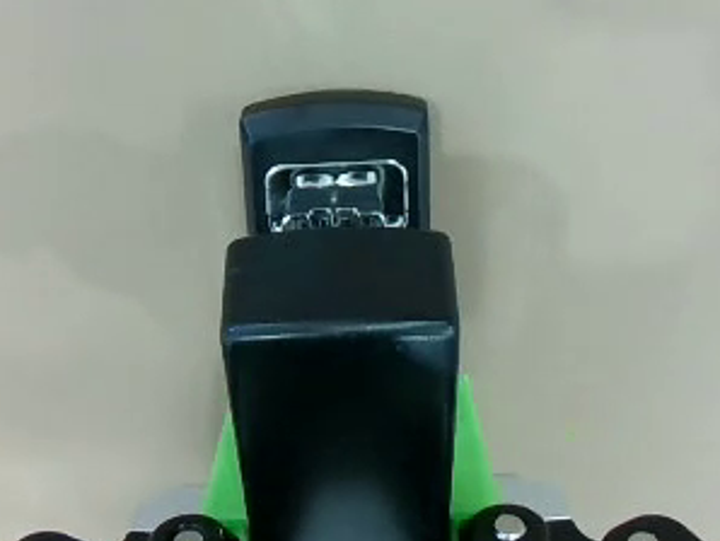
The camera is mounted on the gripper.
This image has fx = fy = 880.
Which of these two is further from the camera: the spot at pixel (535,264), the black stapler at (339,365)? the spot at pixel (535,264)
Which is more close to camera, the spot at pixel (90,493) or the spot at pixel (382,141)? the spot at pixel (382,141)
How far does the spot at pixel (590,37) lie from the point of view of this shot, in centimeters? 14.0 cm
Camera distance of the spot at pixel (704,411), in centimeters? 16.3 cm
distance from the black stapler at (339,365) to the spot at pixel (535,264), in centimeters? 7.5 cm
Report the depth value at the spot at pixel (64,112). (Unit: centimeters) 15.9 cm
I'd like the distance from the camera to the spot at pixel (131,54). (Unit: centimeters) 15.3 cm
